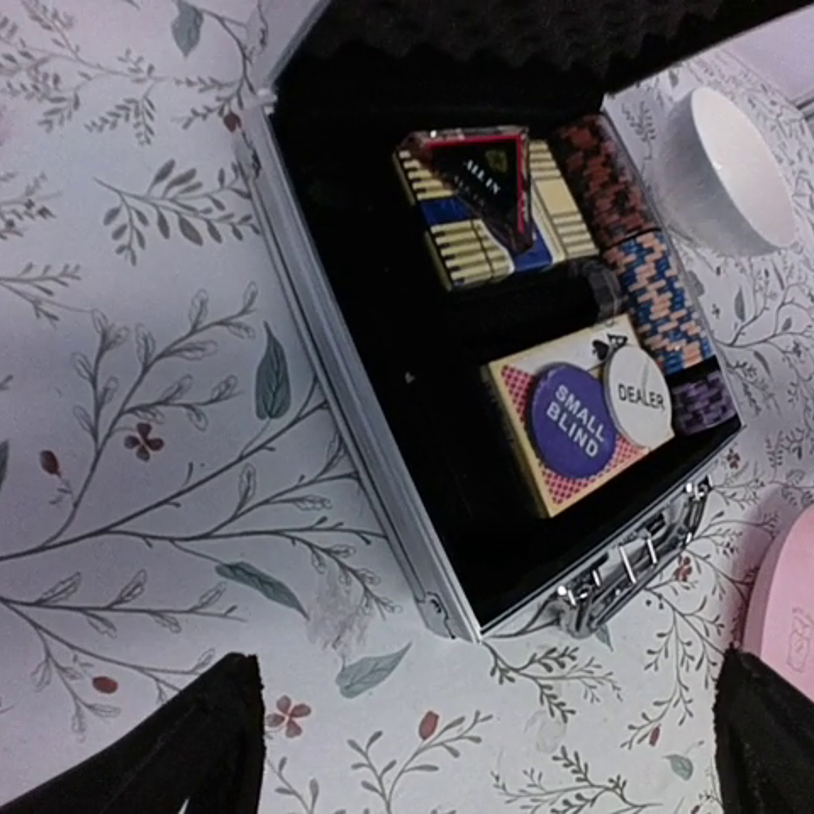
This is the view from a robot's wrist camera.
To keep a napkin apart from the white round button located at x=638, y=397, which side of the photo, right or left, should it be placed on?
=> Left
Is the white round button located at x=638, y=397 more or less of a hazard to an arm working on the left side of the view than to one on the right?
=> Less
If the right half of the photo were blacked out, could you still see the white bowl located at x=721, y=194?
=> No
